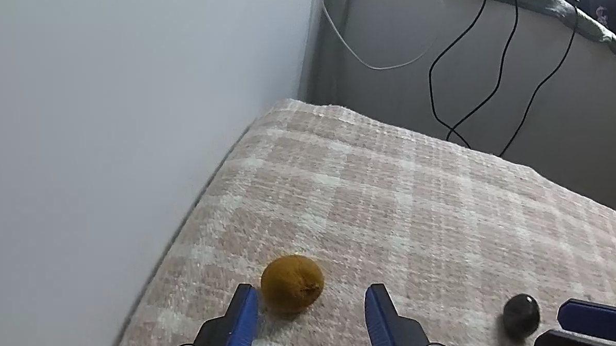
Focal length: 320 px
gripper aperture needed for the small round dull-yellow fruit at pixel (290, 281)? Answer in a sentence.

A grasp on the small round dull-yellow fruit at pixel (290, 281) requires a jaw opening of about 1.0 inches.

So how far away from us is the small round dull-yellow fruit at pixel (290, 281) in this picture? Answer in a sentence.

From the lens, the small round dull-yellow fruit at pixel (290, 281) is about 5.1 inches away.

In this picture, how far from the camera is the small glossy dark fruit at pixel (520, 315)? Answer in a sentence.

The small glossy dark fruit at pixel (520, 315) has a depth from the camera of 5.3 inches.

